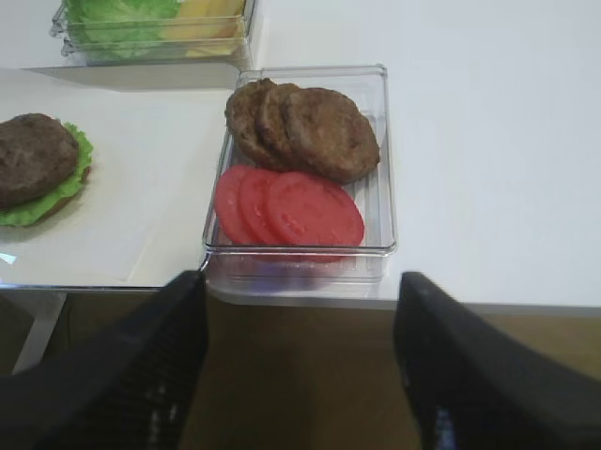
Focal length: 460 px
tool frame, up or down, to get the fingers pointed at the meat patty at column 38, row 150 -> Shift down.
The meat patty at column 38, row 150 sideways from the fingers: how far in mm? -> About 218 mm left.
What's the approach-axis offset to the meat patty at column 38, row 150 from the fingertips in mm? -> About 274 mm.
